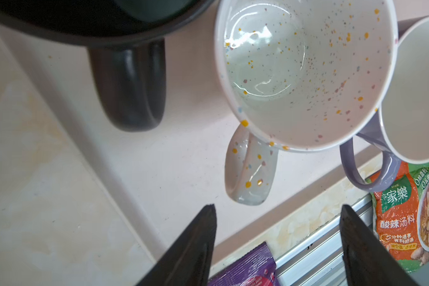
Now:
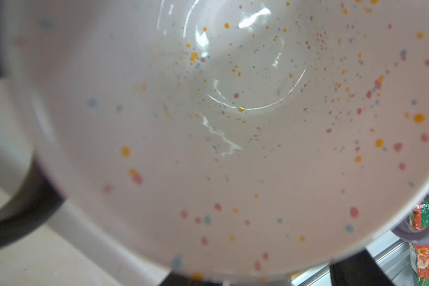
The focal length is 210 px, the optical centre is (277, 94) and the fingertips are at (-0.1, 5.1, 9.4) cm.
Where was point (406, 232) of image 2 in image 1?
[359, 184]
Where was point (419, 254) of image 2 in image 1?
[381, 240]
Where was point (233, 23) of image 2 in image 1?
[258, 32]
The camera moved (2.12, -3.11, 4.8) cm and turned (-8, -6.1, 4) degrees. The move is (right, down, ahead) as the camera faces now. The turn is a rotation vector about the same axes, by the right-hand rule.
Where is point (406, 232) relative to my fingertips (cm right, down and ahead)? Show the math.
Match in image 1: (359, 184)
Lens distortion: small
Corrected for the turn = (359, 184) rotated by (8, 6.1, -4) degrees = (387, 148)
Parallax in y = 148 - 232 = -84 px
Pixels from centre = 148 - 94 = 54 px
Depth = (focal length × move down - pixels from centre × move ahead) / parallax = (210 × (-3.11) - 54 × 4.8) / (-84) = (-653.1 - 259.2) / (-84) = -912.3 / (-84) = 10.9 cm
Right of the camera ≈ 6.7 cm
Down from the camera ≈ 6.7 cm
From the fingertips = (right, down, depth) - fingertips = (6.7, 6.7, 10.9) - (-0.1, 5.1, 9.4) = (6.8, 1.6, 1.5) cm
Between the fingers? no
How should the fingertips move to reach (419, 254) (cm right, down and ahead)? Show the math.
Match in image 1: (381, 240)
Lens distortion: small
Corrected for the turn = (381, 240) rotated by (8, 6.1, -4) degrees = (409, 199)
Parallax in y = 199 - 254 = -55 px
Pixels from centre = 199 - 94 = 105 px
Depth = (focal length × move down - pixels from centre × move ahead) / parallax = (210 × (-3.11) - 105 × 4.8) / (-55) = (-653.1 - 504) / (-55) = -1157.1 / (-55) = 21.0 cm
Right of the camera ≈ 14.2 cm
Down from the camera ≈ 14.9 cm
From the fingertips = (right, down, depth) - fingertips = (14.2, 14.9, 21.0) - (-0.1, 5.1, 9.4) = (14.3, 9.8, 11.6) cm
Between the fingers? no
